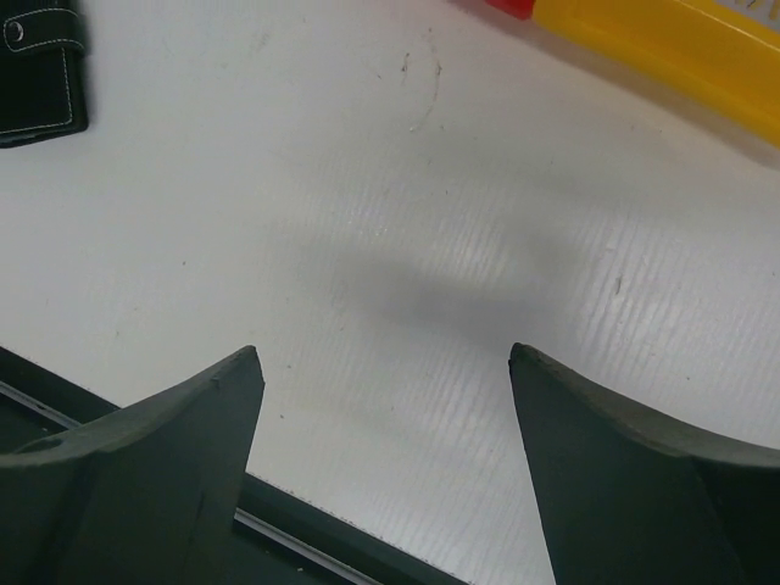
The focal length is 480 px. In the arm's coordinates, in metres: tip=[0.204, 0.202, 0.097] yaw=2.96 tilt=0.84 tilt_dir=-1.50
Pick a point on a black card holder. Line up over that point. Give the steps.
Black card holder: pixel (42, 35)
Spot straight below the gripper: (437, 321)
Error right in the image ≈ -0.214 m
Error up in the image ≈ 0.152 m
Image right, in the arm's axes = (cos(yaw), sin(yaw)) = (cos(2.96), sin(2.96)) = (-0.984, 0.181)
Image up, in the arm's axes = (-sin(yaw), cos(yaw)) = (-0.181, -0.984)
Move = error right × image right + error up × image up = -0.214 × (-0.984, 0.181) + 0.152 × (-0.181, -0.984) = (0.183, -0.188) m
Goal = tip + move = (0.204, 0.202) + (0.183, -0.188) = (0.387, 0.014) m
Distance to move = √(0.183² + (-0.188)²) = 0.262 m
Lined up to begin with (within 0.02 m)? 0.262 ≥ 0.02, so no
